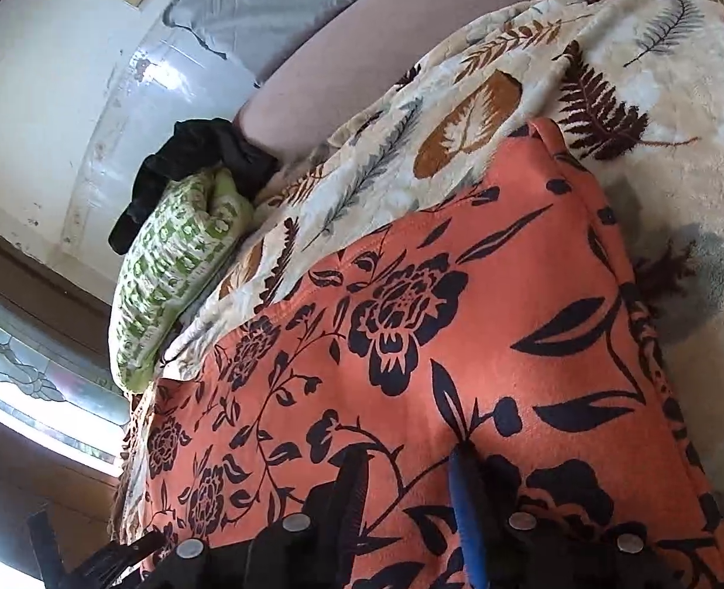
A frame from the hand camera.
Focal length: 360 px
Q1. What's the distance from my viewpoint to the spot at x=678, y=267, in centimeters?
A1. 10.6 centimeters

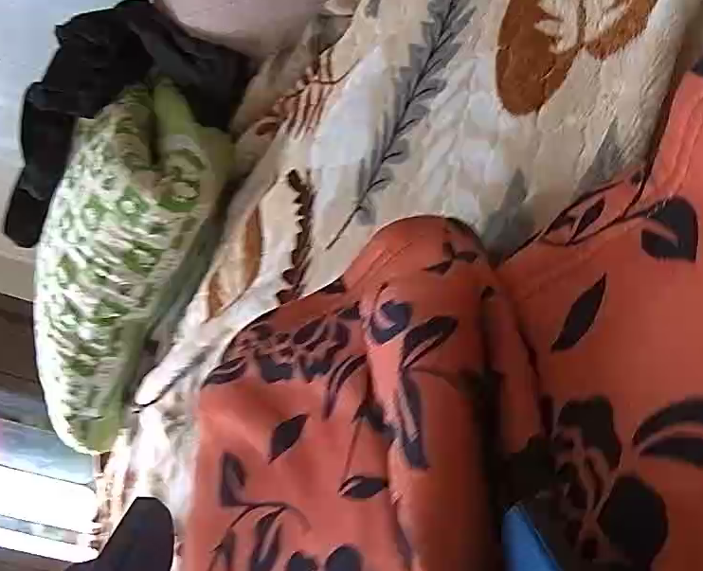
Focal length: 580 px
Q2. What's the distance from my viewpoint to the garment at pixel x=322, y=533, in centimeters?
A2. 14.6 centimeters

